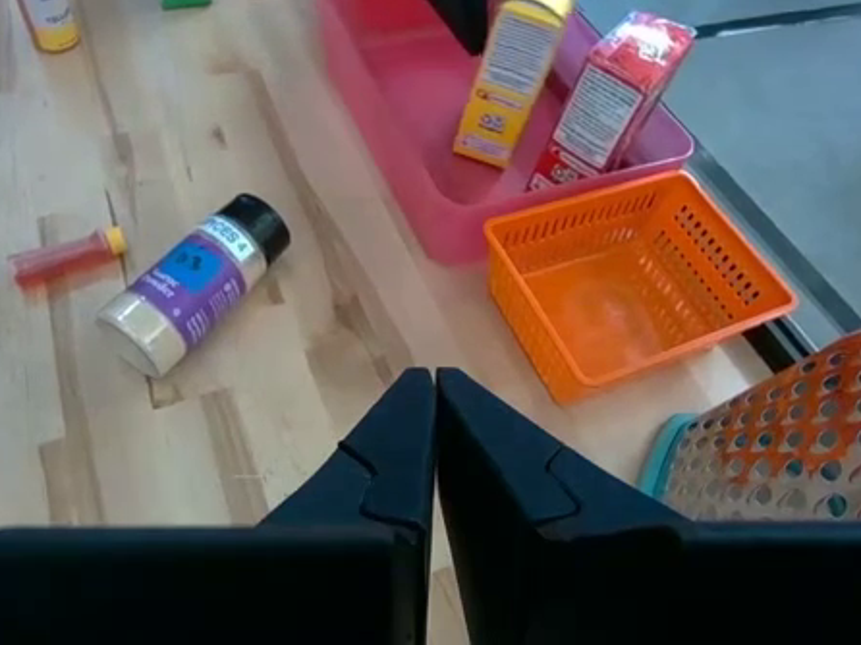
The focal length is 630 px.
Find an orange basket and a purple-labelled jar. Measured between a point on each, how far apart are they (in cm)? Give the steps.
Orange basket: pixel (632, 279), depth ≈ 42.3 cm
Purple-labelled jar: pixel (161, 317), depth ≈ 31.8 cm
Gap in the image plane ≈ 28.2 cm
Depth gap = 42.3 − 31.8 = 10.5 cm
Total distance = √(gap in the image plane² + depth gap²) = √(28.2² + 10.5²) = 30.1 cm
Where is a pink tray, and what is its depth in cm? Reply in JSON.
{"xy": [400, 66], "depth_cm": 52.6}
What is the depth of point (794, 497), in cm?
23.1
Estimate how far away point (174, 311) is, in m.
0.32
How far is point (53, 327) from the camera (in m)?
0.36
